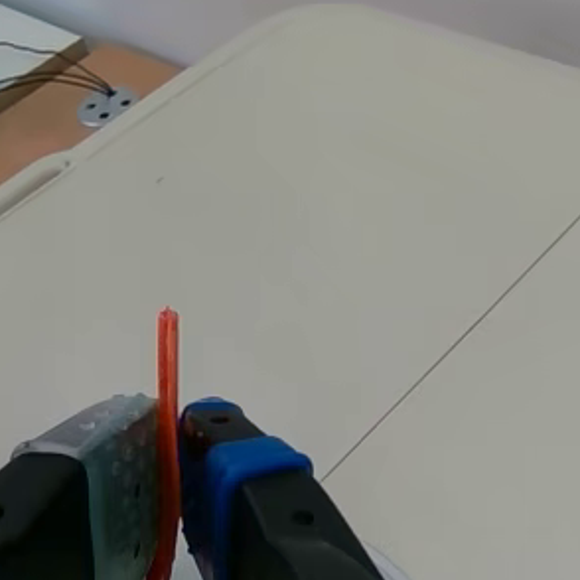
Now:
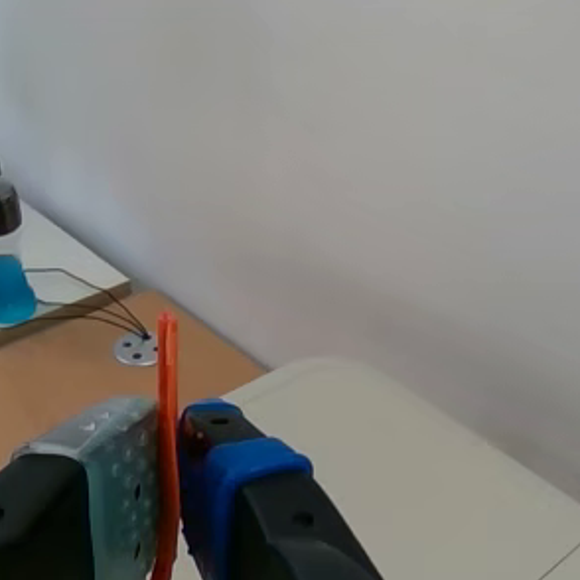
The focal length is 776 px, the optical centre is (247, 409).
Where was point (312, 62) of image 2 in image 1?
out of view
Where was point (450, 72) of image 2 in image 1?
out of view
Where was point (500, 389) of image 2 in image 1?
[528, 16]
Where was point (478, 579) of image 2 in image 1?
[524, 205]
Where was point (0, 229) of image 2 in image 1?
out of view
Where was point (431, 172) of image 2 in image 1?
out of view
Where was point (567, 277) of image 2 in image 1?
out of view
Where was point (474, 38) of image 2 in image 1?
out of view
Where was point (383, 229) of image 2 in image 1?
out of view
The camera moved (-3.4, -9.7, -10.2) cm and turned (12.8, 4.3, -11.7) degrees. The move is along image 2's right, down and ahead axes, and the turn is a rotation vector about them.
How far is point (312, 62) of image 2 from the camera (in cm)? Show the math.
In image 1: out of view, so can't triangulate
Estimated depth ≈ 74.8 cm
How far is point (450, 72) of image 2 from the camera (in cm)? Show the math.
In image 1: out of view, so can't triangulate
Estimated depth ≈ 64.2 cm
